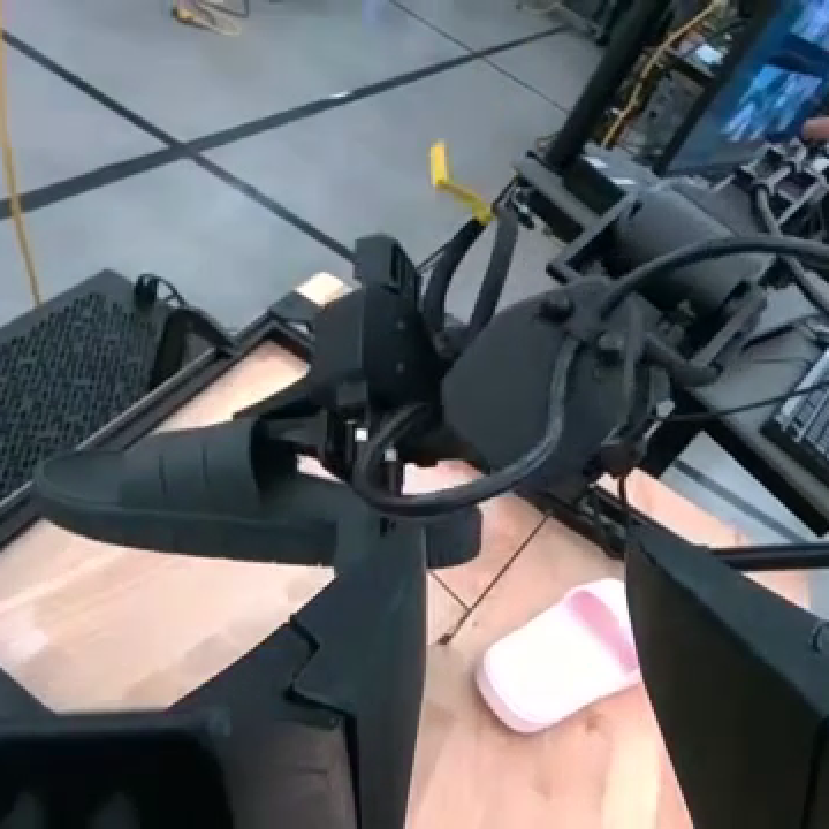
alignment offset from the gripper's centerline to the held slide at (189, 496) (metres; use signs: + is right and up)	(-0.145, -0.106)
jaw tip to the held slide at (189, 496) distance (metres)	0.298
